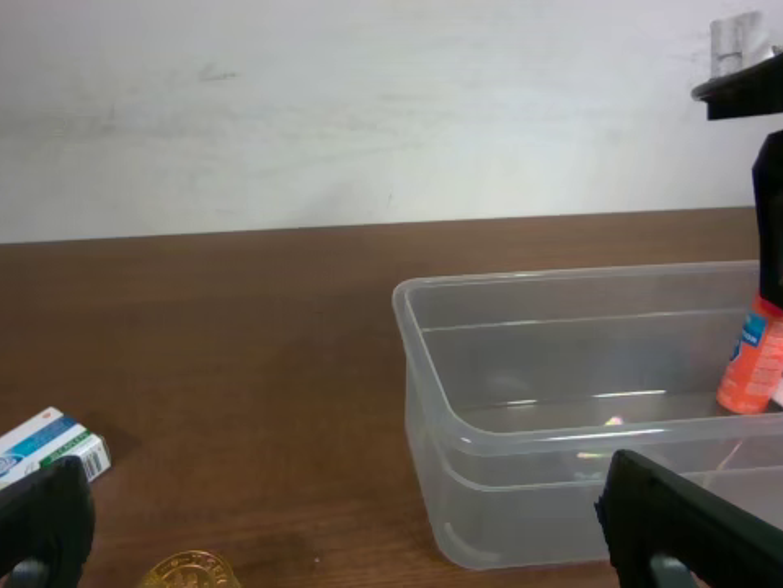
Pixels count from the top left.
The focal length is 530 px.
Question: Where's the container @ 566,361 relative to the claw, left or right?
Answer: right

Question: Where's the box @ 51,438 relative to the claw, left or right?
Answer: left

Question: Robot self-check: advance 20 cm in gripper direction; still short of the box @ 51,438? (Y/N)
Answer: N

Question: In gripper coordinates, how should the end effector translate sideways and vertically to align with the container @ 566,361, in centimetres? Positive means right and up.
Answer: 14.0, -11.9

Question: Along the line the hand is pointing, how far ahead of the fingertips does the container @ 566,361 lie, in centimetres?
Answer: 22.1

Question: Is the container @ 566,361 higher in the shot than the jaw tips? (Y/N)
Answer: Y

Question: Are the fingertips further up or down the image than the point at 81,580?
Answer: up

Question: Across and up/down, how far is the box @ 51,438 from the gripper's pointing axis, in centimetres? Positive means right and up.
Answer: -17.2, -13.4

